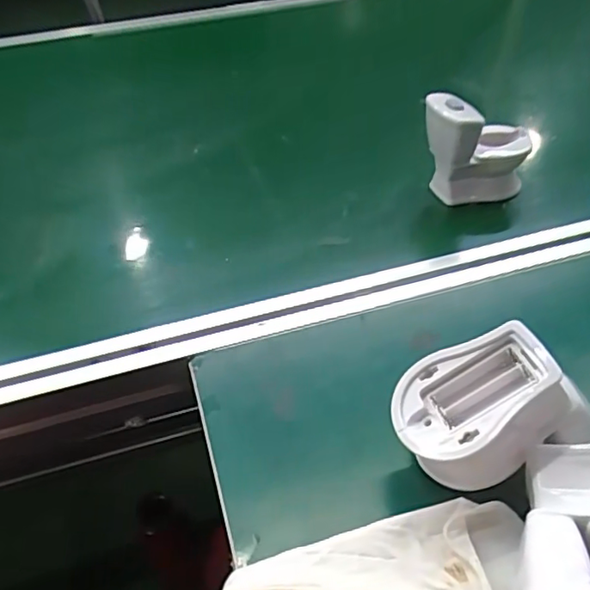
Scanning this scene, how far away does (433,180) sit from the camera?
0.582m

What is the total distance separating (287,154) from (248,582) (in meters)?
0.528

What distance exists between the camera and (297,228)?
77.5cm

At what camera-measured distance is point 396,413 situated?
0.328 m

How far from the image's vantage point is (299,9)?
1122mm

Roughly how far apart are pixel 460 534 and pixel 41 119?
71.0cm

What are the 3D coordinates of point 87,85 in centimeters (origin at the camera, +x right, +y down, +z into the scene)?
(-28.0, -28.2, 78.3)

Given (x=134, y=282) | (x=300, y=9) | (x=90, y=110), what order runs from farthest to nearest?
(x=300, y=9)
(x=134, y=282)
(x=90, y=110)

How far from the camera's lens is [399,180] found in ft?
1.991

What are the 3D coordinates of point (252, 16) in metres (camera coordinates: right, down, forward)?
(-0.076, -0.494, 1.031)

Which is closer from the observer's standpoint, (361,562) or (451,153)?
(361,562)

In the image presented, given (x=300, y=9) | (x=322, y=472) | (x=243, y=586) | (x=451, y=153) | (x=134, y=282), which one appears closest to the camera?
(x=243, y=586)

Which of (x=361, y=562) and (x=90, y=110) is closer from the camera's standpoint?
(x=361, y=562)

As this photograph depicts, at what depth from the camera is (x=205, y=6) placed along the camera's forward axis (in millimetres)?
1026

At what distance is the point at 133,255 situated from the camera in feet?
2.680

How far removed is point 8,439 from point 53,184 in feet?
1.249

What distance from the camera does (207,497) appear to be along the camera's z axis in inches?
35.09

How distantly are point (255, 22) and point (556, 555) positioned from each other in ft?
3.351

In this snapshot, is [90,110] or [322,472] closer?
[322,472]

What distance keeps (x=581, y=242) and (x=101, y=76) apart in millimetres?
641

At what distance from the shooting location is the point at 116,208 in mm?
775

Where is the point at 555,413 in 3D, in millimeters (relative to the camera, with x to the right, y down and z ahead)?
(145, 66, 325)

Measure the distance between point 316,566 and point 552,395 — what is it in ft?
0.527
